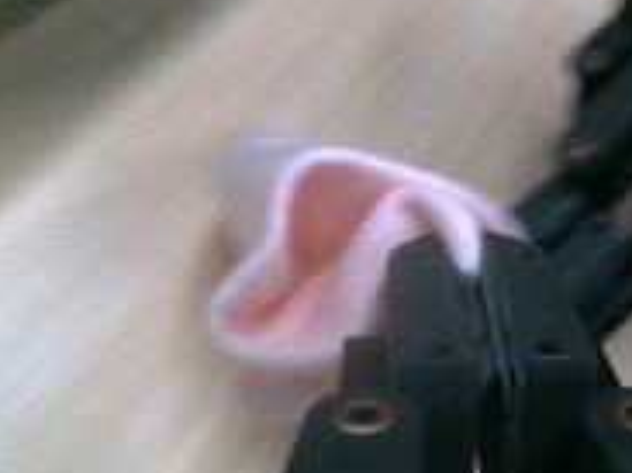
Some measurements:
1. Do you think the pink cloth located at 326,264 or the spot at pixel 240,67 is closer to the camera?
the pink cloth located at 326,264
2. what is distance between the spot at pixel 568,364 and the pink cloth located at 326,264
6.7 cm
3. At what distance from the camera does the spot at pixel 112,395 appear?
13.9 cm
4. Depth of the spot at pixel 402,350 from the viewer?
7.7 cm
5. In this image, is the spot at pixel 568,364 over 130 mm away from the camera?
no
